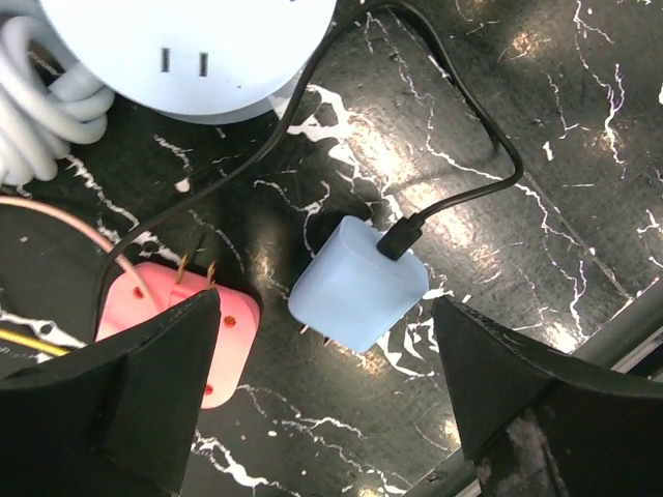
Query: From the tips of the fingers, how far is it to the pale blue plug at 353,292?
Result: Estimated at 12 millimetres.
